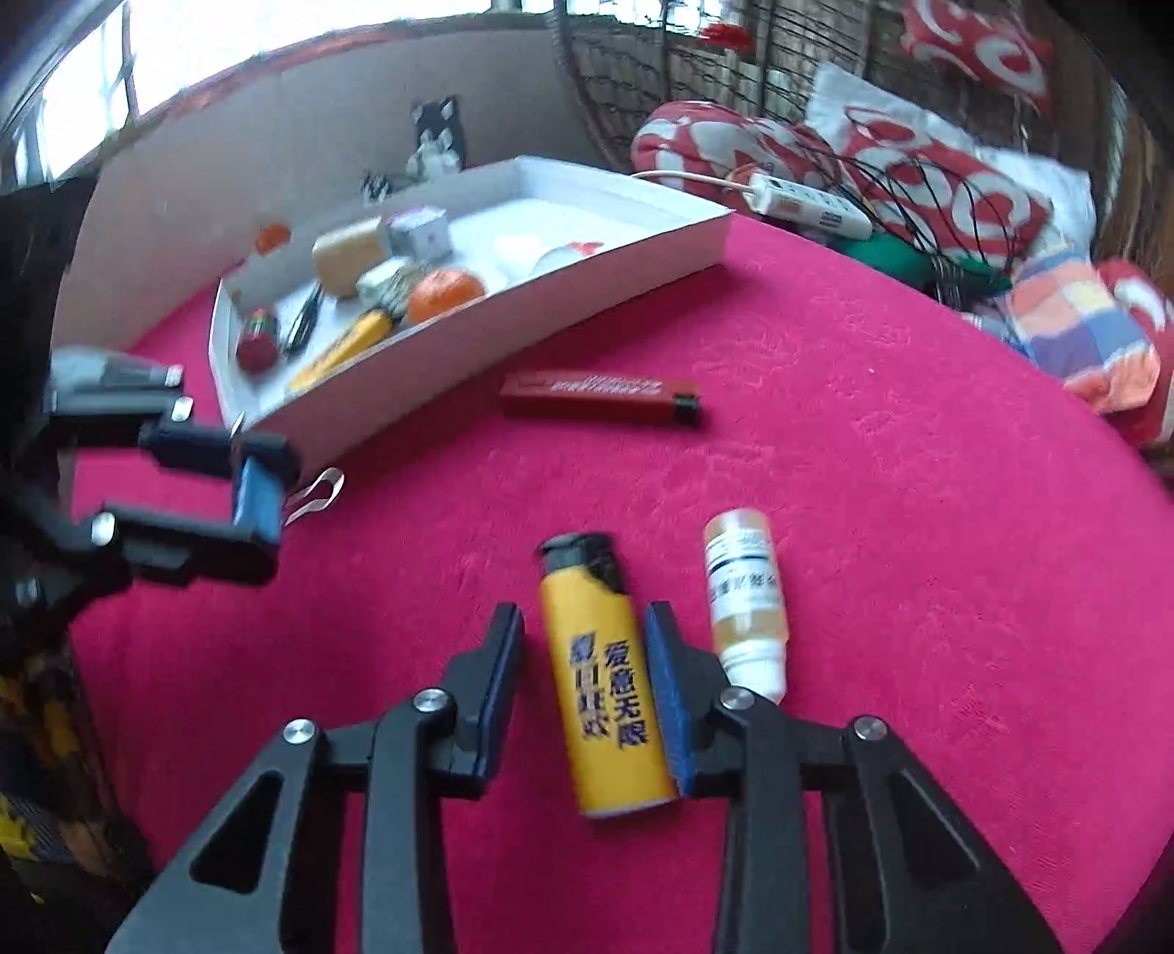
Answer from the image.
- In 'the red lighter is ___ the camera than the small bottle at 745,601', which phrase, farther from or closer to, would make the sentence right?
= farther from
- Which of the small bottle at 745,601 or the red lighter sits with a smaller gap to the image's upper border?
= the red lighter
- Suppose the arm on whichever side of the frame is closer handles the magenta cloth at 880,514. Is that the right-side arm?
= yes
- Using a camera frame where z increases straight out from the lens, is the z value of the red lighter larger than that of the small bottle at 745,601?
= yes
